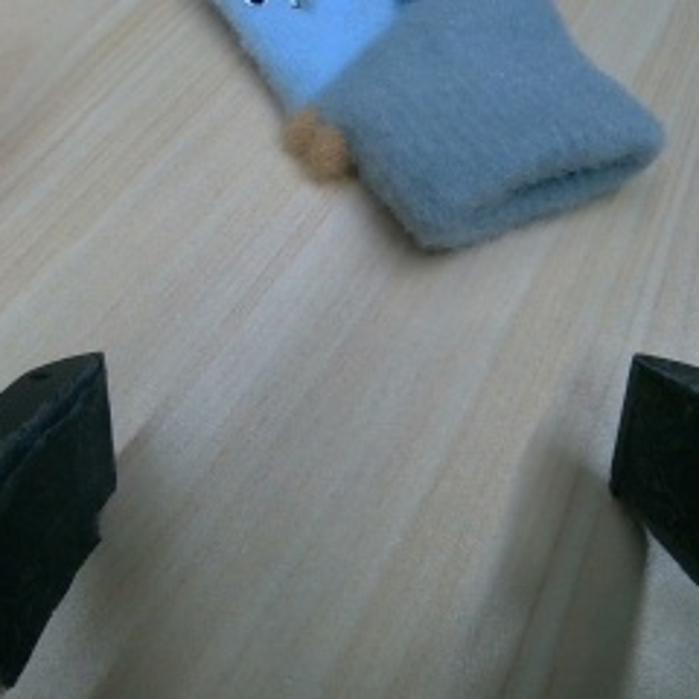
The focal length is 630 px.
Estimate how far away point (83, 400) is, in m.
0.08
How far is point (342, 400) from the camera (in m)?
0.11
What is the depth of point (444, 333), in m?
0.12
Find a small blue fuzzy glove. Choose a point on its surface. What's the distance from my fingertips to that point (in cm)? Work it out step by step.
Where the fingertips would meet: at (362, 391), depth ≈ 11.4 cm
Small blue fuzzy glove: at (447, 91), depth ≈ 12.5 cm
Forward = object depth - fingertip depth = 12.5 - 11.4 = 1.1 cm
Right of the fingertips ≈ 1.8 cm
Down from the fingertips ≈ -5.9 cm
Straight-line distance = √(forward² + right² + down²) = √(1.1² + 1.8² + (-5.9)²) = 6.3 cm
